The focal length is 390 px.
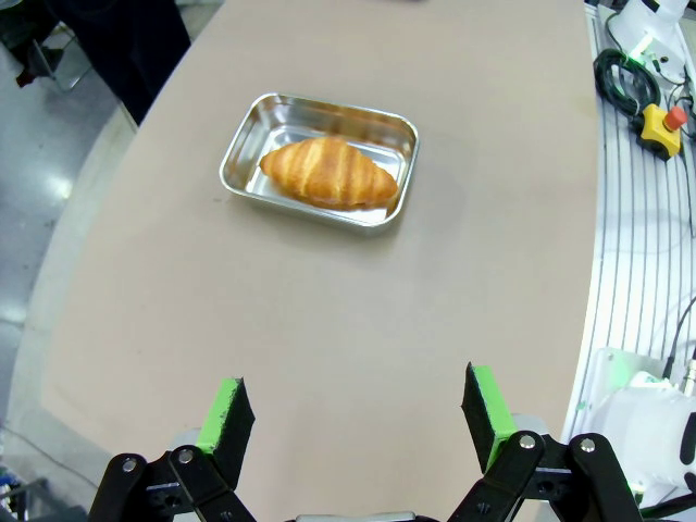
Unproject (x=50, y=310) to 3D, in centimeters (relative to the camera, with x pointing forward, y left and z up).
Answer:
(138.5, 131.1, -19.1)

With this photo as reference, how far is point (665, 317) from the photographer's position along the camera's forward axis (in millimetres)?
496

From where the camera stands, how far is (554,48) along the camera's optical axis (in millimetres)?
479

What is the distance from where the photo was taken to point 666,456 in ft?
1.212

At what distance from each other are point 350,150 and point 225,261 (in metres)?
0.177

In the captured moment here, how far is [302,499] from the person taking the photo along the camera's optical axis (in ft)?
1.120

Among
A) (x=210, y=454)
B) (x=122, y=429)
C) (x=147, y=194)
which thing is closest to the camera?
(x=210, y=454)

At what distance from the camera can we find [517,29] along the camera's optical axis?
49.0 centimetres

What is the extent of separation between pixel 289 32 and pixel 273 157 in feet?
0.801

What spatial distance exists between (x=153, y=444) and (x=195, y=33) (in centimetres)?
206.8

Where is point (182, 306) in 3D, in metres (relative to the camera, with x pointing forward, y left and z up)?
(0.400, 0.180, -0.042)

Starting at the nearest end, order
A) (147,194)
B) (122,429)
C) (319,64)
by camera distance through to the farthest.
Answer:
1. (122,429)
2. (147,194)
3. (319,64)

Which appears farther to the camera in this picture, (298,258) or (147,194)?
(147,194)

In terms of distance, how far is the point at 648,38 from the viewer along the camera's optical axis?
54.9 cm

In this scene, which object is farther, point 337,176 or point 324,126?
point 324,126

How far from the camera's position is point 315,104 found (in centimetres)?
40.9

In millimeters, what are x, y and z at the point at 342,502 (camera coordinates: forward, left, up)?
(339, 7, -230)

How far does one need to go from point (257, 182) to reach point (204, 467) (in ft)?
1.241

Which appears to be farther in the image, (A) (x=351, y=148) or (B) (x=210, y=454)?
(A) (x=351, y=148)

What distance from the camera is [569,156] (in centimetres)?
42.8

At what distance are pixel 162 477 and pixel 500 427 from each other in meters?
0.094

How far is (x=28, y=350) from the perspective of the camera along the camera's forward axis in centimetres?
134.9

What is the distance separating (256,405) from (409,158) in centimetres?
30.1
